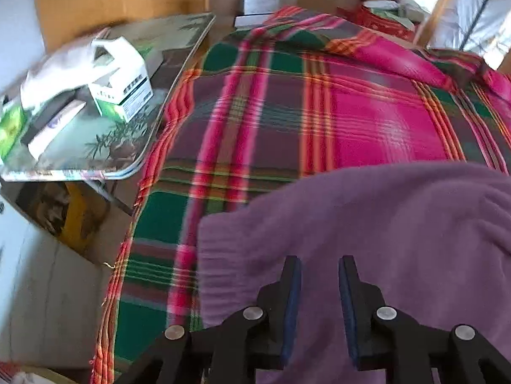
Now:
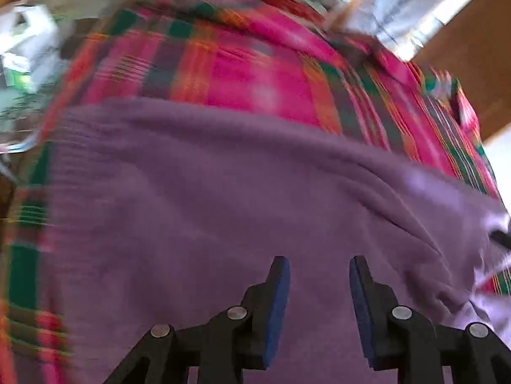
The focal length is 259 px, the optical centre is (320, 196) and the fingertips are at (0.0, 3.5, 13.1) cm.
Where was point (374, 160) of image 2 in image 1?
[501, 193]
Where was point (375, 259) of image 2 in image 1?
[506, 298]
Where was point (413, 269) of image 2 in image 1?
out of view
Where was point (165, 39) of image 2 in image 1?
[273, 75]
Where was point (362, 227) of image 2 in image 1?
[494, 267]
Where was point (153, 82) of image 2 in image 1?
[274, 124]
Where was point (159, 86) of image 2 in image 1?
[281, 128]
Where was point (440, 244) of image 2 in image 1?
out of view
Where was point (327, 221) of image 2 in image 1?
[465, 263]
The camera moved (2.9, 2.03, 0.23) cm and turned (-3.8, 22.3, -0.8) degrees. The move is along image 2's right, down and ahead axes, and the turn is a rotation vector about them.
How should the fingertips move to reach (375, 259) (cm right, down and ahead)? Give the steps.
Match in image 1: (506, 298)
Lens distortion: too large to triangulate
Estimated depth: about 19.6 cm
Right of the camera: about 4.3 cm
Down from the camera: about 4.9 cm
Offset = (right, down, depth) - fingertips = (4.3, 4.9, 19.6) - (0.0, 3.5, 13.1) = (4.3, 1.4, 6.5) cm
If I closed now, would that point be between the fingertips? no
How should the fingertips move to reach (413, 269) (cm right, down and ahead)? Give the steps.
Match in image 1: out of view, so can't triangulate
Estimated depth: about 21.5 cm
Right of the camera: about 8.4 cm
Down from the camera: about 6.6 cm
Offset = (right, down, depth) - fingertips = (8.4, 6.6, 21.5) - (0.0, 3.5, 13.1) = (8.4, 3.1, 8.4) cm
If I closed now, would that point be between the fingertips? no
